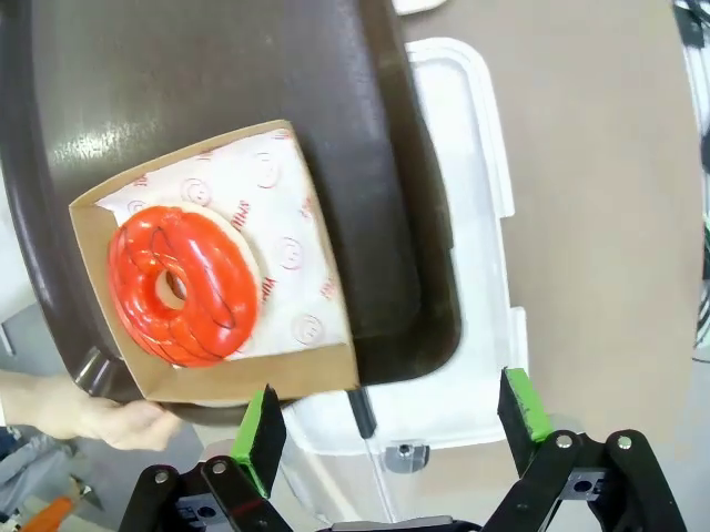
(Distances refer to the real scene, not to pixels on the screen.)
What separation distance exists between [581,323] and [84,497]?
4.368 m

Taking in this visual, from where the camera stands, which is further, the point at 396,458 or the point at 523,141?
the point at 396,458

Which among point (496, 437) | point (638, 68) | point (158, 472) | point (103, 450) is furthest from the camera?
point (103, 450)

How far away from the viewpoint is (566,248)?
1.306ft

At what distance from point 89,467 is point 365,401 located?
3.628 meters

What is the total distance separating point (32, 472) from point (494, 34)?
12.720ft

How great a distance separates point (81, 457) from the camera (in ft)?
8.997

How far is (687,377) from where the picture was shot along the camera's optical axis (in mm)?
419

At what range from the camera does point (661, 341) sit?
0.414 m

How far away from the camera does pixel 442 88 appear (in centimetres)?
35.8

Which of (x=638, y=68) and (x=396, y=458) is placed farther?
(x=396, y=458)

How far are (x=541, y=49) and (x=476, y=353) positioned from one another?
1.122 ft

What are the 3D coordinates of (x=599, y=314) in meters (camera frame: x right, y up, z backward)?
(0.303, -0.048, -0.417)

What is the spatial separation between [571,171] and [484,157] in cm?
10.1

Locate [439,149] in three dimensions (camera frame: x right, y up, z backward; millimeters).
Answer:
(91, 123, -376)

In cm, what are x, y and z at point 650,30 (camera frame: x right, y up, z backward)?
(34.8, 28.1, -30.3)

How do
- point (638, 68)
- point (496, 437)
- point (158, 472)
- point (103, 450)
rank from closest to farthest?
point (158, 472) < point (638, 68) < point (496, 437) < point (103, 450)

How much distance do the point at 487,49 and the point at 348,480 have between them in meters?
0.565

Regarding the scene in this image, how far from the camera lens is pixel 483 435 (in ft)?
1.545

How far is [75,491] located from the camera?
289.3 centimetres

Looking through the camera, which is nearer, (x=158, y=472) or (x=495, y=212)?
(x=158, y=472)

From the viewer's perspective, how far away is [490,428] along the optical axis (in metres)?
0.466

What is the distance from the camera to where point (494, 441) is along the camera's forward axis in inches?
18.67
